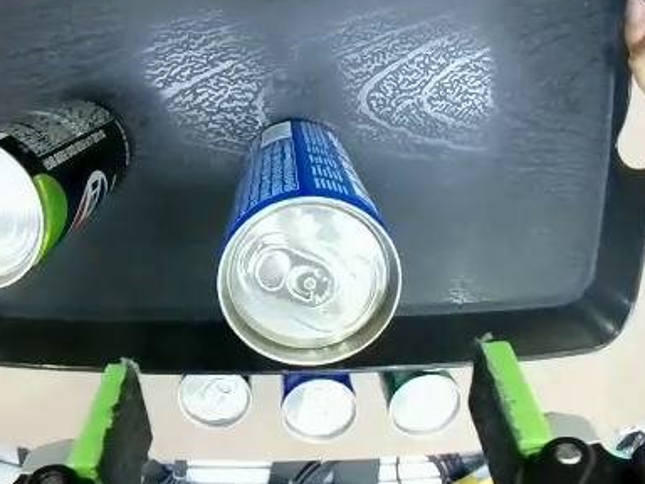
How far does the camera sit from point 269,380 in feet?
1.829

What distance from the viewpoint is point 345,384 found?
40.2 cm

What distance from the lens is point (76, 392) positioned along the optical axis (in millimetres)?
549

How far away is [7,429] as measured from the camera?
0.559 meters

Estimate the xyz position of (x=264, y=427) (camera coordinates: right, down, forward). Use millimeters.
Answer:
(-54, 181, 572)

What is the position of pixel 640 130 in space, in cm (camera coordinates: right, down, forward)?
(30.0, -9.9, 51.1)

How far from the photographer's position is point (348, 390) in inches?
15.79

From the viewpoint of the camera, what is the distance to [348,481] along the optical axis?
2.498 ft

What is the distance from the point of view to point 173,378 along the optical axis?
1.810ft

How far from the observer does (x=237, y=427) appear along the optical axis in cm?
57.0

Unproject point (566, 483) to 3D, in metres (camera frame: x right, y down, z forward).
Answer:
(0.042, 0.041, 0.092)

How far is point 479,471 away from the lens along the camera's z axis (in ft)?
2.493

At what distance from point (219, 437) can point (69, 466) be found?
0.499 metres
